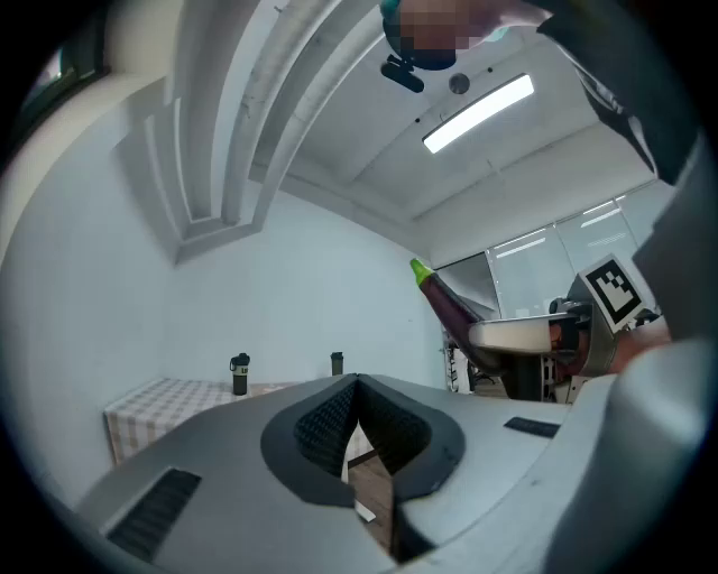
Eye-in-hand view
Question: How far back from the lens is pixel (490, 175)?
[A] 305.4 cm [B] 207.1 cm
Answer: [B] 207.1 cm

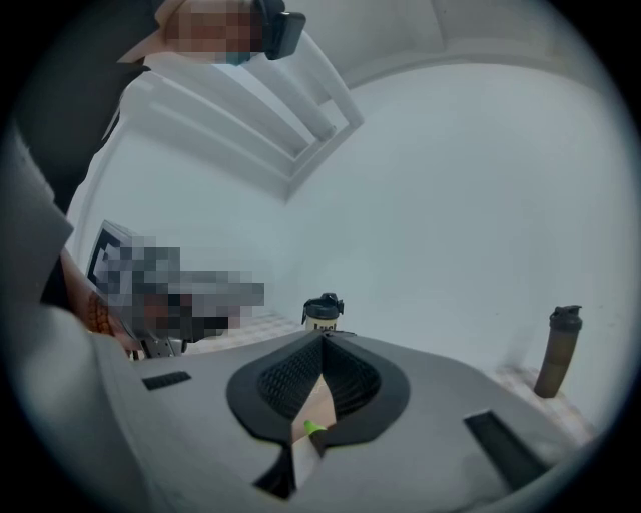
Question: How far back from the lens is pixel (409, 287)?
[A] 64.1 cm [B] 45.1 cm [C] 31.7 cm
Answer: [B] 45.1 cm

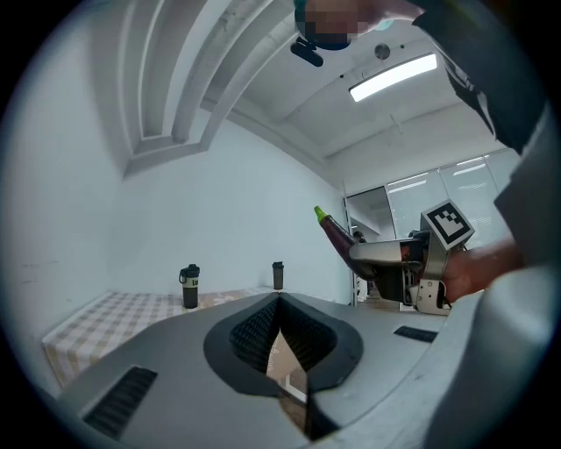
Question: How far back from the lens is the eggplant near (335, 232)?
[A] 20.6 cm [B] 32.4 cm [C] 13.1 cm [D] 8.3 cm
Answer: [A] 20.6 cm

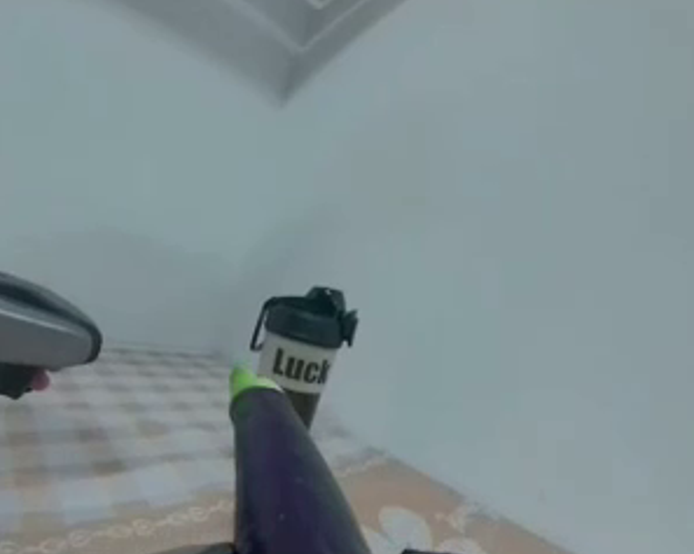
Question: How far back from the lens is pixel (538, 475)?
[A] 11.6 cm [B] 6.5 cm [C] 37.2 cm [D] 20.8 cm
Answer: [C] 37.2 cm

